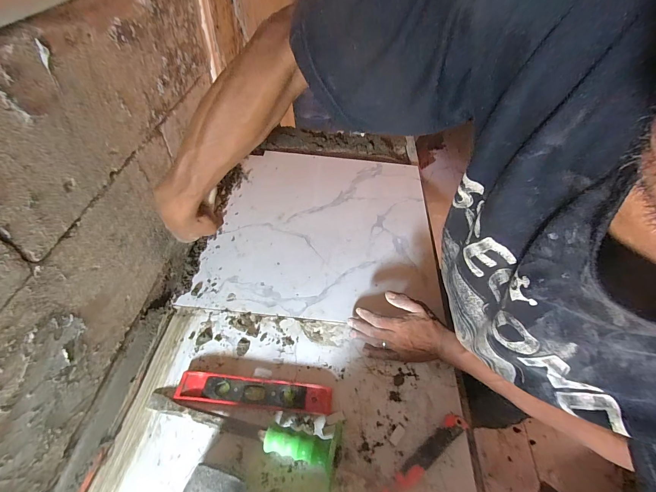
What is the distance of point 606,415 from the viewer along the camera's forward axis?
23.6 centimetres

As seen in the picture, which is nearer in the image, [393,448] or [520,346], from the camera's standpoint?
[520,346]

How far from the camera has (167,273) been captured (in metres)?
0.579

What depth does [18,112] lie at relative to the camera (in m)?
0.290

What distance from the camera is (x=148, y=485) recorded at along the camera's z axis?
0.385 m

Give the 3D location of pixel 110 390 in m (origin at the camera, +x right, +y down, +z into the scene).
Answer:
(-0.321, 0.213, 0.447)

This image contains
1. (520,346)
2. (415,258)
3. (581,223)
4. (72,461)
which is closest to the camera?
(581,223)

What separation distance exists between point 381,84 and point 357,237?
0.441 meters

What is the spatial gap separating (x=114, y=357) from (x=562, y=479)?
1.340 metres

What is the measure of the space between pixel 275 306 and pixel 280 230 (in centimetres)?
18.8

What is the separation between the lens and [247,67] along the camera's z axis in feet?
0.951

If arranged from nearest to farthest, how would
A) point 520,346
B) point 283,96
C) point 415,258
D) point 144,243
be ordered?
point 520,346 → point 283,96 → point 144,243 → point 415,258

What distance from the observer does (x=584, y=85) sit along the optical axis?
6.65 inches

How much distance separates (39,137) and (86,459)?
0.400 m

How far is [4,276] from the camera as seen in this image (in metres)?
0.293

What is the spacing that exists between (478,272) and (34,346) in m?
0.481

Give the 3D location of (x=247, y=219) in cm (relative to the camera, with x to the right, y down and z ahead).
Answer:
(-18.2, -6.0, 68.7)

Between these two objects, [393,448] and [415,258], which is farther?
[415,258]

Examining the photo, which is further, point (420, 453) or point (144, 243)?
point (144, 243)

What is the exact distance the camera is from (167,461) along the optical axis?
40.1cm

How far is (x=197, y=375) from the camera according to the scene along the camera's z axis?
45.9 cm

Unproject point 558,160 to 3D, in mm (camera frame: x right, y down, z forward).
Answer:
(152, -56, 200)

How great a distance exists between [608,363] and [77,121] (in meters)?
0.560
